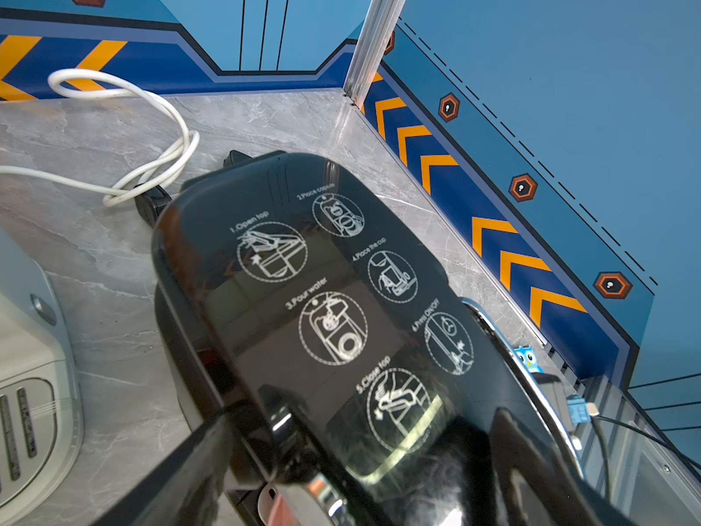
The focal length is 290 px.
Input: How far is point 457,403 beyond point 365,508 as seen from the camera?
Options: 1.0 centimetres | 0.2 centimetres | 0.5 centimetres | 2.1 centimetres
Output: 2.1 centimetres
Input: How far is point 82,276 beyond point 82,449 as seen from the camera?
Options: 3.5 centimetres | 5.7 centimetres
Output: 5.7 centimetres
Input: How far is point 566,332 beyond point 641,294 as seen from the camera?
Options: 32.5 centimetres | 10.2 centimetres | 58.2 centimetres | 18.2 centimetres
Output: 10.2 centimetres
